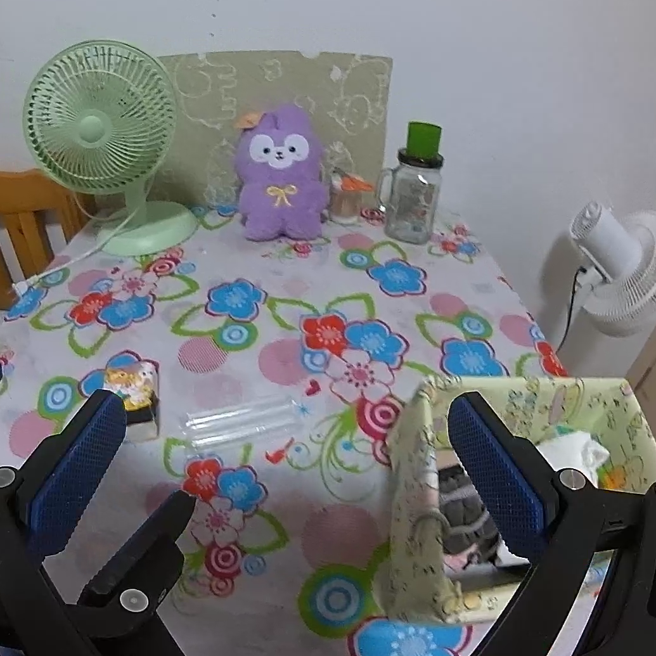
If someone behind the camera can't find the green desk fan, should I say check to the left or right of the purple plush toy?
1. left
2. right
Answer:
1. left
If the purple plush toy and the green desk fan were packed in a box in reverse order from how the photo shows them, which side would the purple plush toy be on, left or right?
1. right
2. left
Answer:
2. left
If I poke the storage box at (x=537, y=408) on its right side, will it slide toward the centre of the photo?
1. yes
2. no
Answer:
1. yes
